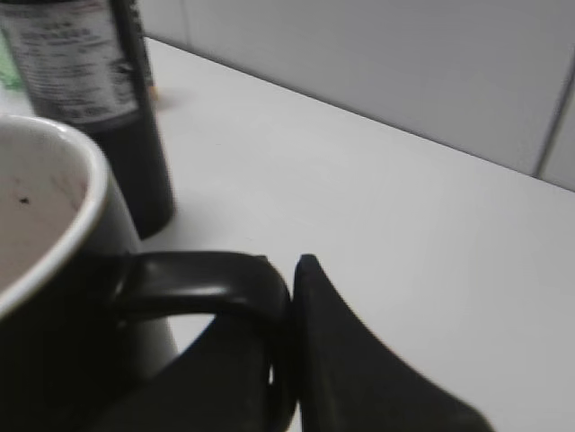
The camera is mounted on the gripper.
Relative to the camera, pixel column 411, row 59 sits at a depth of 34.1 centimetres.
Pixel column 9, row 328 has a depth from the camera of 6.5 centimetres.
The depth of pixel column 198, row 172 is 31.4 centimetres.
